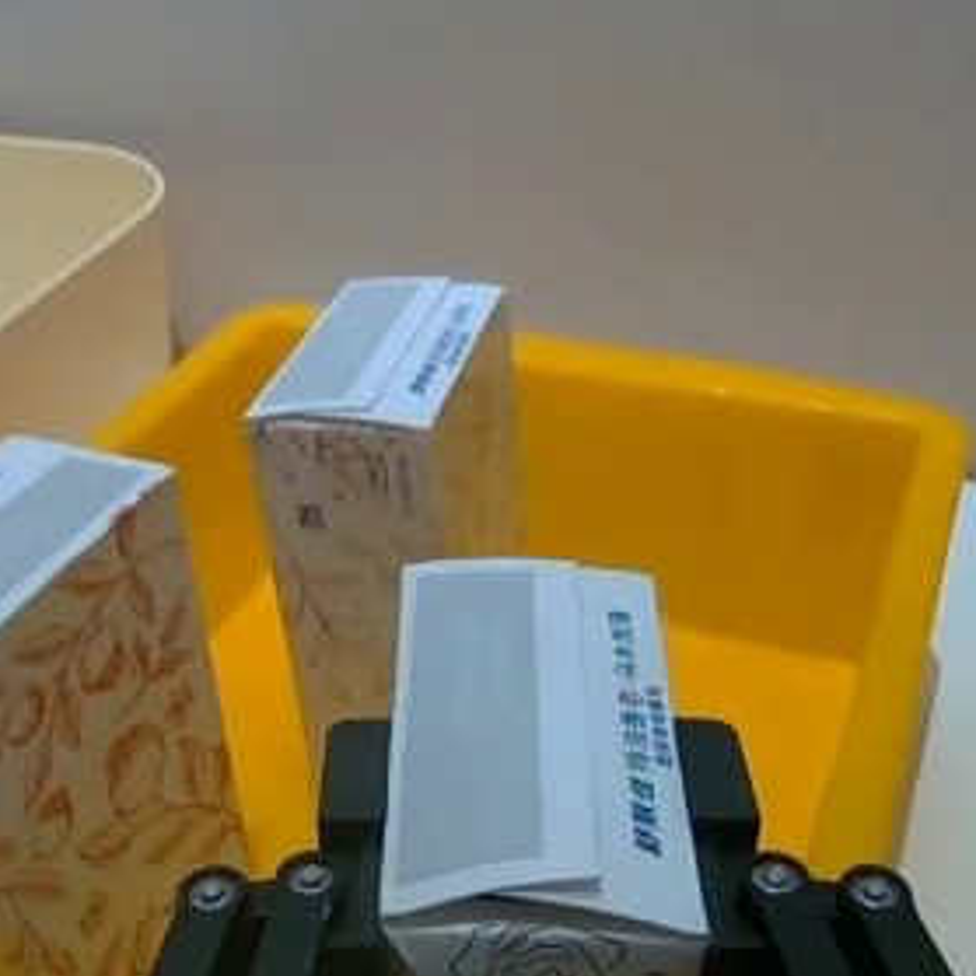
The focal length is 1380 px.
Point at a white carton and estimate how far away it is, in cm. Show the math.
Position in the image: (540, 883)
Edges: (390, 812), (684, 805)
Size in the image = √((684 - 390)² + (812 - 805)²) = 294 px
Real size ≈ 3.3 cm
Depth = focal length × real size / size in the image = 1380 × 3.3 / 294 = 15.5 cm
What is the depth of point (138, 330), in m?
0.403
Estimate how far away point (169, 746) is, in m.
0.237
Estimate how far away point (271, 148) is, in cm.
43.4
